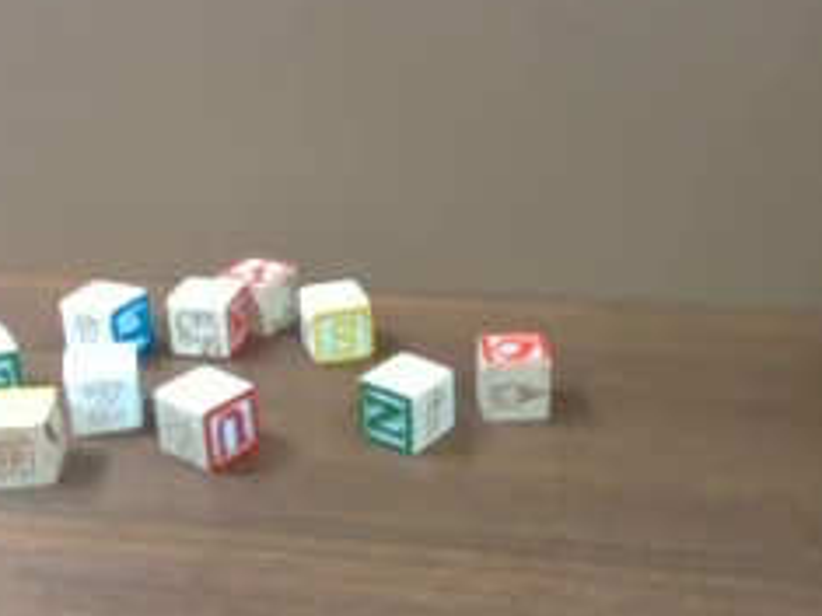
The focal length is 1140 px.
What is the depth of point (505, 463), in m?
0.484
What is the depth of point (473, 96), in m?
0.593
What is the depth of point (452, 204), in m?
0.621
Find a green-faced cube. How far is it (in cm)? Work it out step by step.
Pixel: (407, 386)
Opposite edges: (407, 355), (407, 453)
Apparent span = 453 - 355 = 98 px
Real span ≈ 4.3 cm
Depth = focal length · real span / apparent span = 1140 · 4.3 / 98 = 50.0 cm
